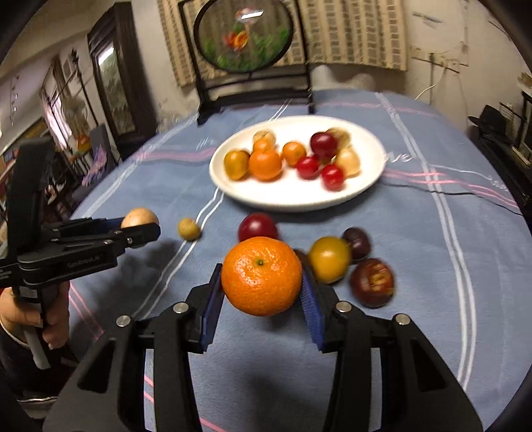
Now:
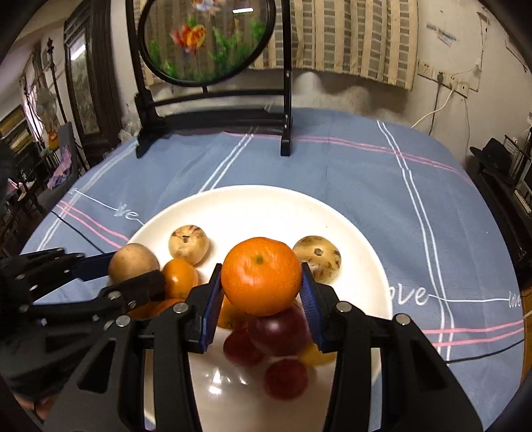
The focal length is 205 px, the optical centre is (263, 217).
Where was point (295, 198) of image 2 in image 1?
[322, 119]
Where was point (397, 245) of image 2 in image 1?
[388, 141]
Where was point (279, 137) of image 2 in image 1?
[306, 105]
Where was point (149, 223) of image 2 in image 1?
[236, 134]
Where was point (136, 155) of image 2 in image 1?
[197, 123]
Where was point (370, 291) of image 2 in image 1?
[370, 147]
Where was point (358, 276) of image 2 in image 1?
[363, 144]
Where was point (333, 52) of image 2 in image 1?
[338, 46]
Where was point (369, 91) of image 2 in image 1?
[372, 76]
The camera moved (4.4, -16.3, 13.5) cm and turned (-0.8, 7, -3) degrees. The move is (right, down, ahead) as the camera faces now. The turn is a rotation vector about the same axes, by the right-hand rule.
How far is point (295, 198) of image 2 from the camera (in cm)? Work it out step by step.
Same point in image 1: (322, 119)
Lens distortion: too large to triangulate
Depth by eye ≈ 21.8 cm
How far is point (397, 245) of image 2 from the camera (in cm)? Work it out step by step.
Same point in image 1: (388, 141)
Lens distortion: too large to triangulate
Depth by eye ≈ 19.4 cm
